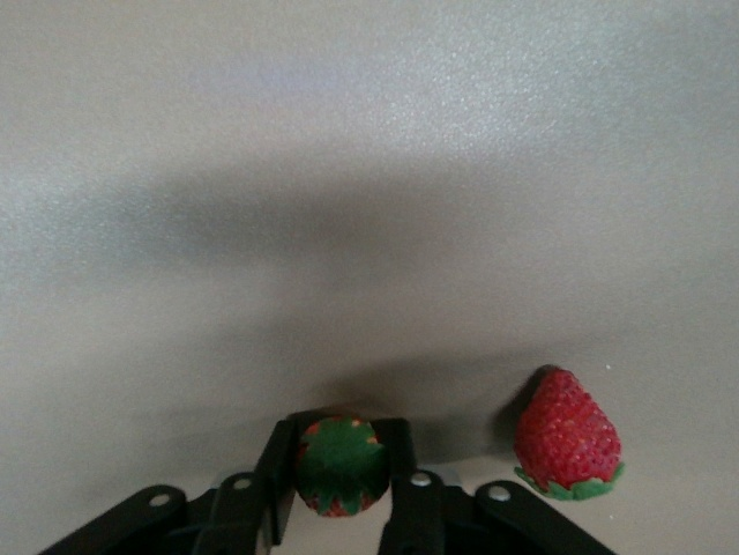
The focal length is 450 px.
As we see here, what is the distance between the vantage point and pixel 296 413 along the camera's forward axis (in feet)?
0.509

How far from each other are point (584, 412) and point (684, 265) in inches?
2.15

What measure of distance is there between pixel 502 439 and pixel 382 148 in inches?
4.19

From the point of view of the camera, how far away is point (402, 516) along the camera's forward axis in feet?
0.316

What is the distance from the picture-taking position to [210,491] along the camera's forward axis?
4.85 inches

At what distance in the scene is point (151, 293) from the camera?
14.5 cm

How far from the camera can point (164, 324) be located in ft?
0.485

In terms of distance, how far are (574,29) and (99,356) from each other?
17.8cm

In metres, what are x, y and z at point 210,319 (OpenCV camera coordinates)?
(-0.053, 0.013, 0.147)

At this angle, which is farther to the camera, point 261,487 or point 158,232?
point 158,232

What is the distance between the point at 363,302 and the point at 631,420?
0.329 ft

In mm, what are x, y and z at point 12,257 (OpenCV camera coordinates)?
(-117, -7, 143)

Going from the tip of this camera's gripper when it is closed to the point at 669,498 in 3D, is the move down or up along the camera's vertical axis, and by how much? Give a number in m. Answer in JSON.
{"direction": "down", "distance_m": 0.019}

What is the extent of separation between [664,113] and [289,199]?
110 millimetres

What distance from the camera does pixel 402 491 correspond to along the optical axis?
111 mm

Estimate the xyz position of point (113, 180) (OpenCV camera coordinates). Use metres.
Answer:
(-0.079, -0.030, 0.136)

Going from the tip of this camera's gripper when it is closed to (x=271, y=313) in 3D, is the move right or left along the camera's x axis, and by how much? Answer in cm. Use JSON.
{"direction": "left", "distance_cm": 2.2}

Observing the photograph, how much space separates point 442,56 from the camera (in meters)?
0.123

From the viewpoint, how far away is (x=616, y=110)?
0.125 m

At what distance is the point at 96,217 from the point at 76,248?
13 mm

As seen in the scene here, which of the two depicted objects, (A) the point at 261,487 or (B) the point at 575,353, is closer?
(A) the point at 261,487

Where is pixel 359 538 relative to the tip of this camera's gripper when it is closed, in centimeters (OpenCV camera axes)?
(0.6, 3.8, 0.4)

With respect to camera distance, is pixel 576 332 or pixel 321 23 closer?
pixel 321 23

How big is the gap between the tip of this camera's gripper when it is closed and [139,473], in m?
0.077

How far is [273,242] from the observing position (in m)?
0.139
